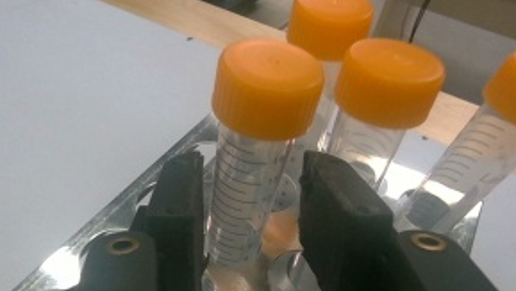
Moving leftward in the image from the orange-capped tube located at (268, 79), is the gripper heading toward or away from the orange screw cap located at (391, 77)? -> Away from.
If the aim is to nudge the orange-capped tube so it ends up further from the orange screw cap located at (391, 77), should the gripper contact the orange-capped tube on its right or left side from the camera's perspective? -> Right.
